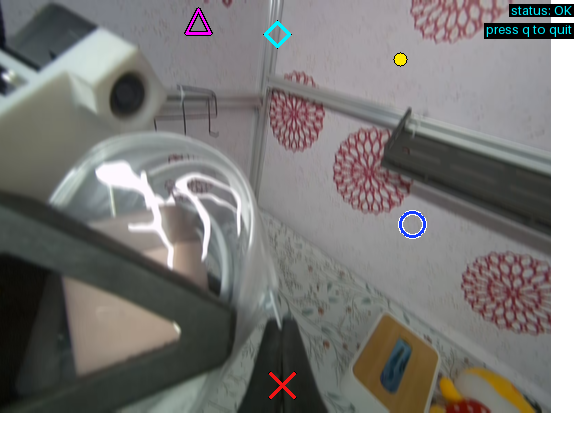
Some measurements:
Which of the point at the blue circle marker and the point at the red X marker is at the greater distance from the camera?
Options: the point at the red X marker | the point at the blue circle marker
the point at the blue circle marker
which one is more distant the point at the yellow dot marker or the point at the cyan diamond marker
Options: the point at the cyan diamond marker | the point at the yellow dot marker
the point at the cyan diamond marker
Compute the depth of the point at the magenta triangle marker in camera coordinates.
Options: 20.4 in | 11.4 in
20.4 in
